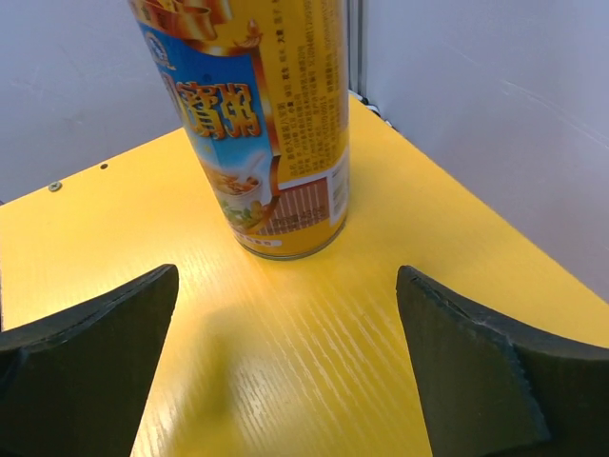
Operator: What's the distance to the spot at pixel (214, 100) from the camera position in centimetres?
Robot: 11.5 centimeters
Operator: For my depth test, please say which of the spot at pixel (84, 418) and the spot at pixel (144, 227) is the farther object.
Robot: the spot at pixel (144, 227)
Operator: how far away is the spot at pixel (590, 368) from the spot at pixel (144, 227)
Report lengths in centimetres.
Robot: 20.3 centimeters
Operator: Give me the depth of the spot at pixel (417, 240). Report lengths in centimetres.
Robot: 18.2 centimeters
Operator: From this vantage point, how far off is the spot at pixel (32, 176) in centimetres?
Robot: 62.7 centimeters
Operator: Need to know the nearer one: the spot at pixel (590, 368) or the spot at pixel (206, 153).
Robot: the spot at pixel (590, 368)
